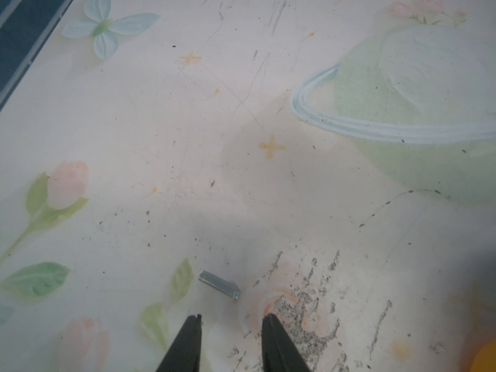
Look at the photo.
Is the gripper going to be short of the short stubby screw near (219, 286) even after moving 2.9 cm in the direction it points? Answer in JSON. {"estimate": true}
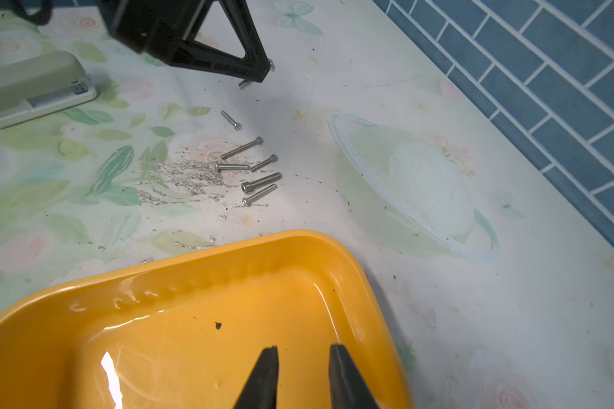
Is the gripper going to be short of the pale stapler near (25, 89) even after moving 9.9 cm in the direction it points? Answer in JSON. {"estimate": true}
